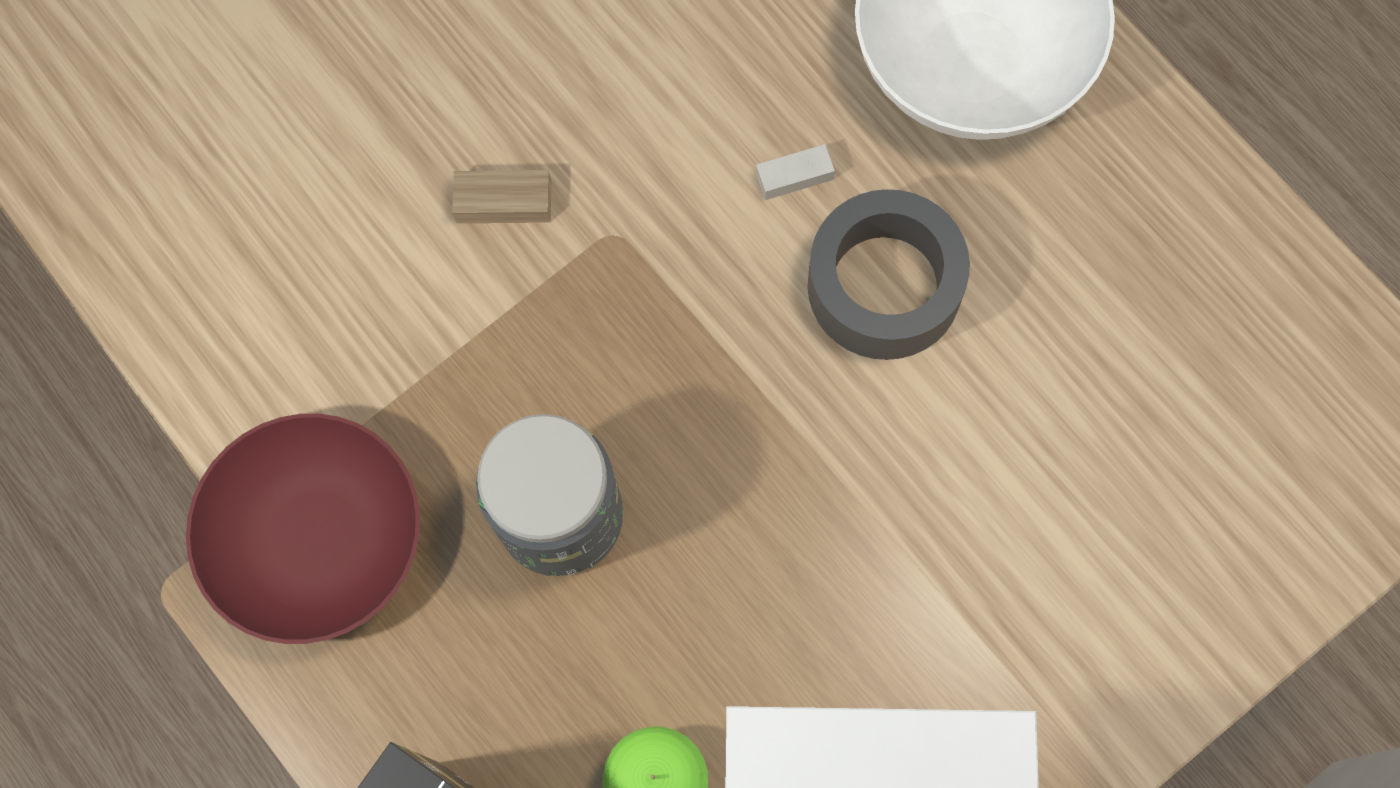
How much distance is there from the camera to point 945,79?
1.31m

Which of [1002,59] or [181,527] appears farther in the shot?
[181,527]

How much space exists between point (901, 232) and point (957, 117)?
103 mm

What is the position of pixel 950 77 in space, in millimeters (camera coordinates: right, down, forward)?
(188, -238, 1310)

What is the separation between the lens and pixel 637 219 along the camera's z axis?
1.29 m

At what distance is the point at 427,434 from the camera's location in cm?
124.7

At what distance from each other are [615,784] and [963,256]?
1.426 ft

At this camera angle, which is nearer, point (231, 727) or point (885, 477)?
point (885, 477)

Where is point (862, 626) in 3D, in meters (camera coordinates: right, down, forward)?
(0.112, 0.160, 1.202)

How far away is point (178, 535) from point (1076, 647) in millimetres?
1336

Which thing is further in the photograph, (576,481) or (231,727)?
(231,727)

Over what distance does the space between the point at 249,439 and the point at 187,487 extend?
1.04m

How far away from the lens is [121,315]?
4.194ft

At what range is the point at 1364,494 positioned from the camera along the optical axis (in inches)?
47.98

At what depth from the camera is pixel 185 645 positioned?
2.13 metres

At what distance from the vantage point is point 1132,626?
119.7 cm

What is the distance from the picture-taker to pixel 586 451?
111.4cm
